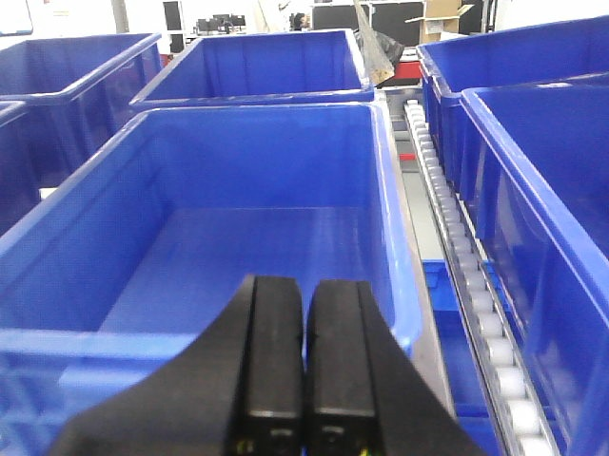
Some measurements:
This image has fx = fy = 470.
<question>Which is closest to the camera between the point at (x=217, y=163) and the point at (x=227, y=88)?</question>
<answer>The point at (x=217, y=163)</answer>
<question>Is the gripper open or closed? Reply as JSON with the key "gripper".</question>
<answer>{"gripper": "closed"}</answer>
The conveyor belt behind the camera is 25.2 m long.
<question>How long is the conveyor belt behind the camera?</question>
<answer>The conveyor belt behind the camera is 25.2 m long.</answer>
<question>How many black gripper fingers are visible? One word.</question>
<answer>Two</answer>
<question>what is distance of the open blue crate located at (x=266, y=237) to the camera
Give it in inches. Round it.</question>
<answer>25 inches</answer>
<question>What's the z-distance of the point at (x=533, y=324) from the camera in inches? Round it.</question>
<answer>17 inches</answer>
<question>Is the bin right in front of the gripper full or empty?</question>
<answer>Empty</answer>
